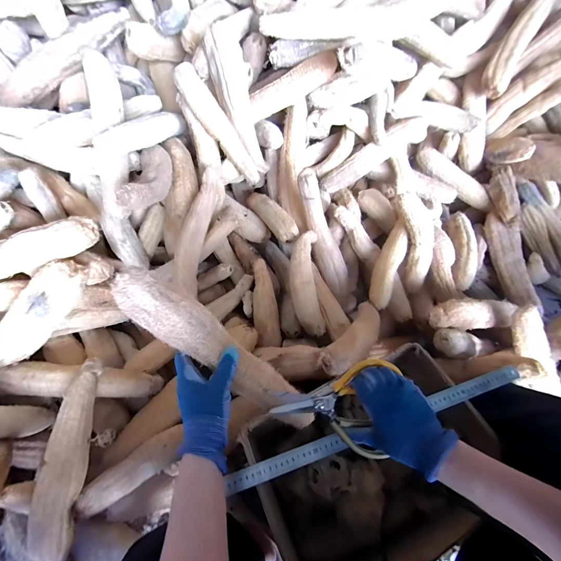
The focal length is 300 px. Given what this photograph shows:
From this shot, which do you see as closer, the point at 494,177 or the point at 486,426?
the point at 486,426

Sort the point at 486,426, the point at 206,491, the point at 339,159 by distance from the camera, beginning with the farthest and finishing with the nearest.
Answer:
1. the point at 339,159
2. the point at 486,426
3. the point at 206,491

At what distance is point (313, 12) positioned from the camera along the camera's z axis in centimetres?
81.7

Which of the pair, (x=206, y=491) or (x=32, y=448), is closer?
(x=206, y=491)

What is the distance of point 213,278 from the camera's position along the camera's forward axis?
90.7 centimetres

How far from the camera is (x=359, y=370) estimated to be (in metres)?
0.403

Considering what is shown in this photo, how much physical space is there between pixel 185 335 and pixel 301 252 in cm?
48.1

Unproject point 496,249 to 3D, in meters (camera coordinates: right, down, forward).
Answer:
(0.720, -0.102, 0.990)

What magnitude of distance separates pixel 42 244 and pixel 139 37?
2.138 feet

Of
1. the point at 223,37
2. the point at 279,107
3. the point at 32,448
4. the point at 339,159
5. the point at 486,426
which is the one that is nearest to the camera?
the point at 486,426

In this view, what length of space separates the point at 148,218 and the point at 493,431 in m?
0.981

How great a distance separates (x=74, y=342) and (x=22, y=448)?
26.0cm

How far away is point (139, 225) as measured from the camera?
935 mm

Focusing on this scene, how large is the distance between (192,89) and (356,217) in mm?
586

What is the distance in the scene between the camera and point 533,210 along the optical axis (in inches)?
39.49

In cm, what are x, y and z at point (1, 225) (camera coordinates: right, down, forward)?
(-67.3, -13.0, 71.8)

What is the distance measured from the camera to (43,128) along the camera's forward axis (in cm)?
73.1

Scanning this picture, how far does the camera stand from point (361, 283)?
1.005m

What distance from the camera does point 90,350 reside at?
0.743 m

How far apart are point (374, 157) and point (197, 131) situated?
57.0cm

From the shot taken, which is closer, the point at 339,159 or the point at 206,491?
the point at 206,491

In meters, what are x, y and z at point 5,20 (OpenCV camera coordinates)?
(-0.812, -0.766, 0.903)

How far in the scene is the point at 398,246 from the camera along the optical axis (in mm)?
847
